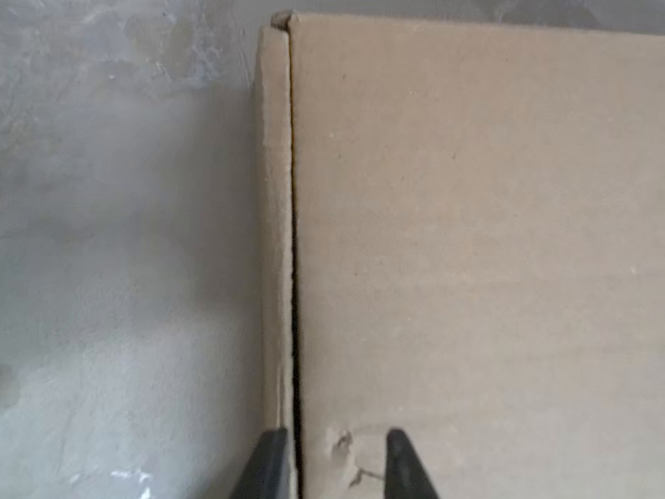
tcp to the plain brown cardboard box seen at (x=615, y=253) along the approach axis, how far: 2.8 in.
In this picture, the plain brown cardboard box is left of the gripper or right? Right.
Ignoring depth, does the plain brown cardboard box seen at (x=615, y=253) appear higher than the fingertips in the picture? Yes.
